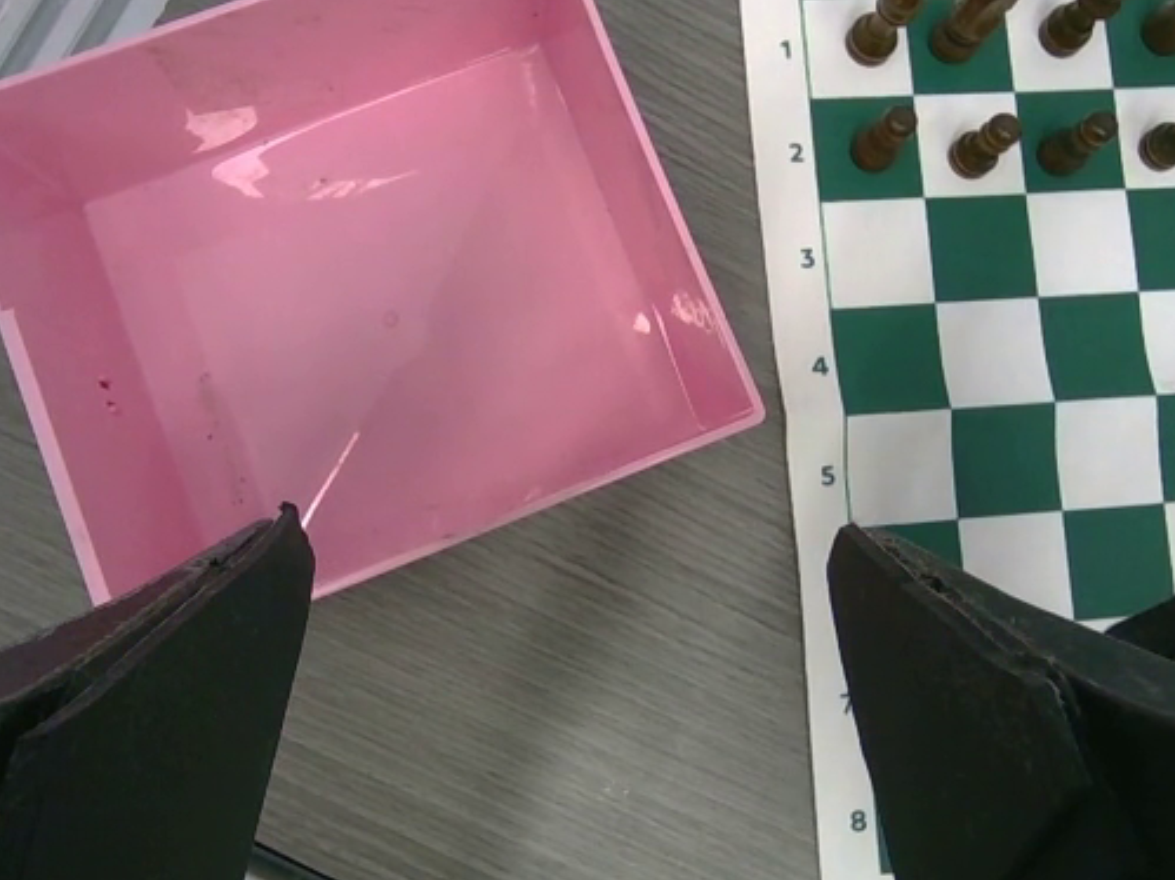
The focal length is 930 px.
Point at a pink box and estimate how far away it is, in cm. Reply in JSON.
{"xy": [359, 292], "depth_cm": 29.7}
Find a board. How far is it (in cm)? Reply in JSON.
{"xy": [1089, 340], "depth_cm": 31.5}
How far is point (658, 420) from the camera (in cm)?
29.9
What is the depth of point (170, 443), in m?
0.29
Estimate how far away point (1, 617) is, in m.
0.28
